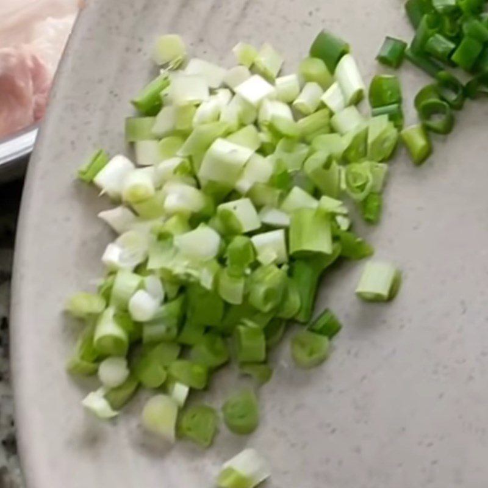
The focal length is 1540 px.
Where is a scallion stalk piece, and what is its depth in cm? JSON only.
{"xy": [379, 282], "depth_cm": 32.0}
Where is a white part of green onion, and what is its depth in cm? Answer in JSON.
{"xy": [224, 162], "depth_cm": 32.9}
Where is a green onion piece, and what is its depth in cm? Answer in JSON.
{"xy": [310, 233], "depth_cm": 32.2}
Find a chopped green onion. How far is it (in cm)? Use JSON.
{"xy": [241, 412], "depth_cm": 31.9}
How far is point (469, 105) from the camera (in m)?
0.334
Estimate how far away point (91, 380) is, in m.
0.330
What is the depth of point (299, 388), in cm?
32.0
